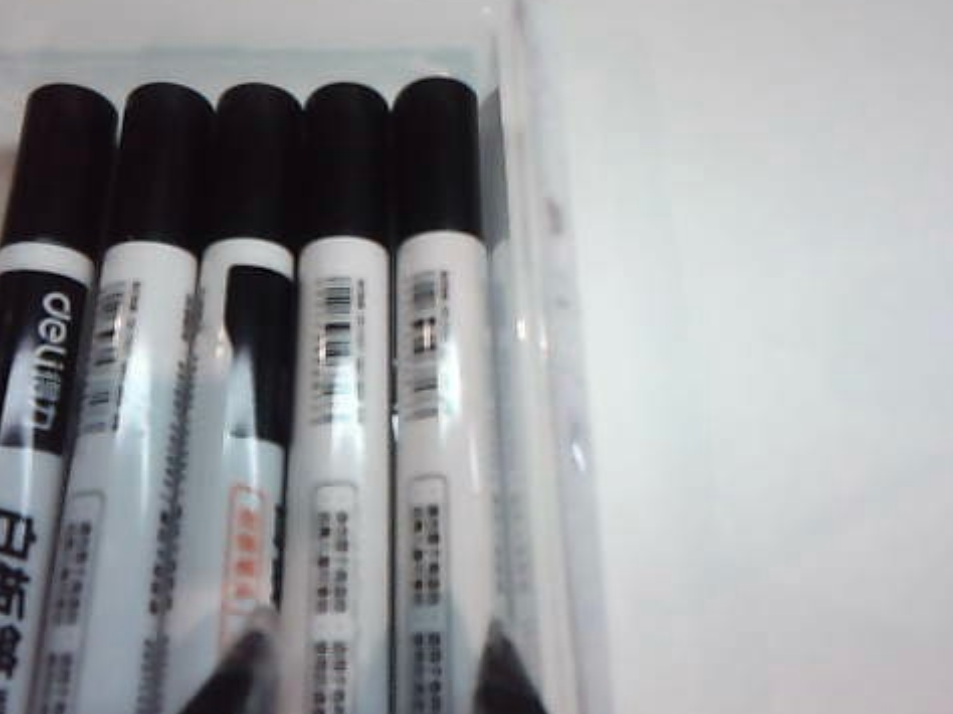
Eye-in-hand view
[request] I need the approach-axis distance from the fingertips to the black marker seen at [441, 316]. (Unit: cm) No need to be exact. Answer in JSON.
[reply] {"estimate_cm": 6}
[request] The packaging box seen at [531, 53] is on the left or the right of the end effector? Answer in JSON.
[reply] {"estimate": "right"}
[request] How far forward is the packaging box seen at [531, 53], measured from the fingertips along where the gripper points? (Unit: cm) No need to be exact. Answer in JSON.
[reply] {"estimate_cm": 12}
